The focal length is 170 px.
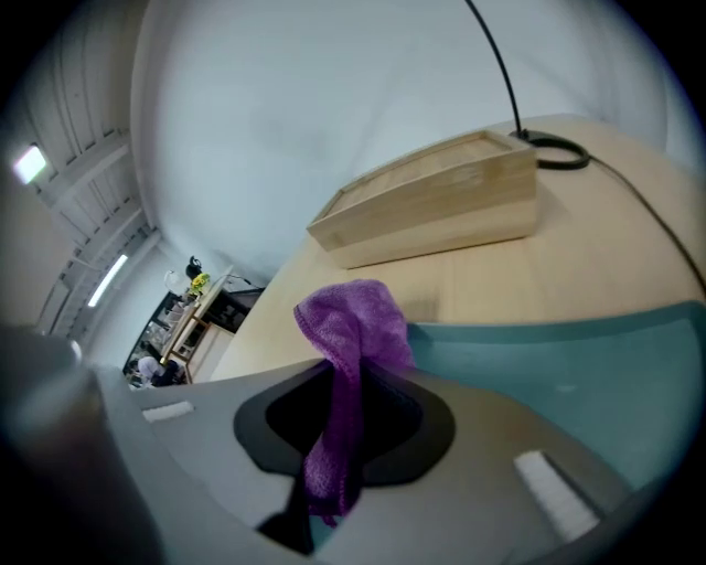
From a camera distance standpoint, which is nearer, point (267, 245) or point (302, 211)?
point (302, 211)

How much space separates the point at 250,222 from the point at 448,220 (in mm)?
1315

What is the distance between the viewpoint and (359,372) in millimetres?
97

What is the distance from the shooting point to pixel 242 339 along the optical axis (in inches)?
10.30

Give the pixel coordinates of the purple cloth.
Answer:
(346, 330)

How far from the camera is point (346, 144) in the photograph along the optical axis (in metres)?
0.552

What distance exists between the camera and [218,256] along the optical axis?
175.3 cm

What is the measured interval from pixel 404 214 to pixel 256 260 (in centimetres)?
169.3

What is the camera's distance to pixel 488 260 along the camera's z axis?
0.122 metres

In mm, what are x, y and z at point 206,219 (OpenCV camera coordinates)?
(-1354, -551, 1221)

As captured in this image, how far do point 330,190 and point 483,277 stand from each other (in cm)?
77.6

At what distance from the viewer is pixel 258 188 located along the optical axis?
0.832 m

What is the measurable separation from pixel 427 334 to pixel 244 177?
1.151 metres

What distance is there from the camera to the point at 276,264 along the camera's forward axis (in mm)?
1426

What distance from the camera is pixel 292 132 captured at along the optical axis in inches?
21.86

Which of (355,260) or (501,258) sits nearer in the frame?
(501,258)

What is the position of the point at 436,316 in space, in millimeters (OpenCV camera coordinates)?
(67, 30, 120)

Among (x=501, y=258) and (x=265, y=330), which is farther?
(x=265, y=330)
